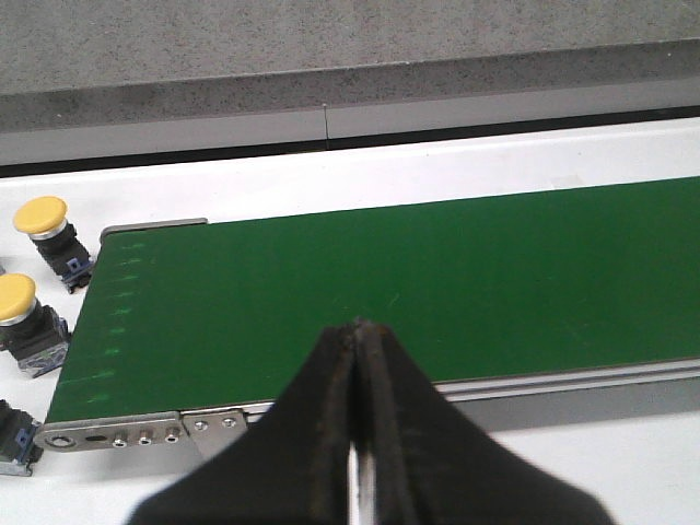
- Could you tell me whether the yellow button at (42, 213) would fit into a gap 0.05 metres wide?
= yes
- Looking at this photo, what's the depth of the yellow button at (42, 213) (m)? Leave out the unit.
= 0.408
